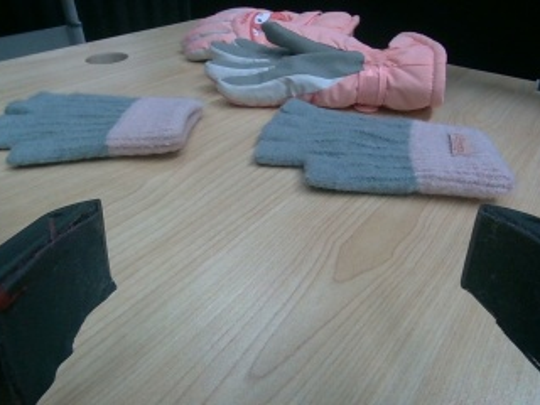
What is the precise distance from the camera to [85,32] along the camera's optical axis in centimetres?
146.0

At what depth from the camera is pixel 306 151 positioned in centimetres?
24.3

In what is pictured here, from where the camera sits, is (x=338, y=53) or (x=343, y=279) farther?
(x=338, y=53)

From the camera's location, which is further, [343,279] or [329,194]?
[329,194]

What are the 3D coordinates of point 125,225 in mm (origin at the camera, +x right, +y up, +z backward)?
(-78, -12, -193)

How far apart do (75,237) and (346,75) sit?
27.6cm

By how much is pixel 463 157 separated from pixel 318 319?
5.67 inches

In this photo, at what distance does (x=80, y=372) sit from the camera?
0.421ft

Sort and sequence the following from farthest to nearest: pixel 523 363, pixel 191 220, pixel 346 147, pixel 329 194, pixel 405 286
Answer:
pixel 346 147, pixel 329 194, pixel 191 220, pixel 405 286, pixel 523 363

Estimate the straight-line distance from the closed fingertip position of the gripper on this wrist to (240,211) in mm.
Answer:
94

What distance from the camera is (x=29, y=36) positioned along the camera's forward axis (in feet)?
4.25

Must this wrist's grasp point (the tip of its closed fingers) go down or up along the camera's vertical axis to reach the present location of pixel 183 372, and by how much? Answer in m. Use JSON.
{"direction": "down", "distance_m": 0.054}

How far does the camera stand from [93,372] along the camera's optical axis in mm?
129

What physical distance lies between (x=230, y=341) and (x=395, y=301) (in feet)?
0.24

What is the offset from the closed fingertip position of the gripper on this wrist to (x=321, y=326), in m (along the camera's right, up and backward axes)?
(0.017, -0.042, -0.035)

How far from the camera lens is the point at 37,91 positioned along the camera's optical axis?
1.128ft

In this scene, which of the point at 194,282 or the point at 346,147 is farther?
the point at 346,147

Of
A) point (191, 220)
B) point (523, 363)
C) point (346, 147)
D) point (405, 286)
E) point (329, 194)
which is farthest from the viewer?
point (346, 147)

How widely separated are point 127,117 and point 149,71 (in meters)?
0.16

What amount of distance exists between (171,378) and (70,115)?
0.756 feet

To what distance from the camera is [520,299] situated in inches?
3.00

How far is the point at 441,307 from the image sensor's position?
0.16 metres

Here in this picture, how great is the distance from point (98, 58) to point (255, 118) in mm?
258

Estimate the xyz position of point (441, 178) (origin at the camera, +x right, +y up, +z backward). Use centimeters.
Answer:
(9.8, 1.4, -21.6)

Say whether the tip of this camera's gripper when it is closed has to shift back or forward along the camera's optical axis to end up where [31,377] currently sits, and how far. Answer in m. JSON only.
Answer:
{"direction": "back", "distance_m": 0.055}

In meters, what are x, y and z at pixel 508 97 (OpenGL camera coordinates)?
(0.229, 0.101, -0.361)

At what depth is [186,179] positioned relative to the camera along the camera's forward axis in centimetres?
23.0
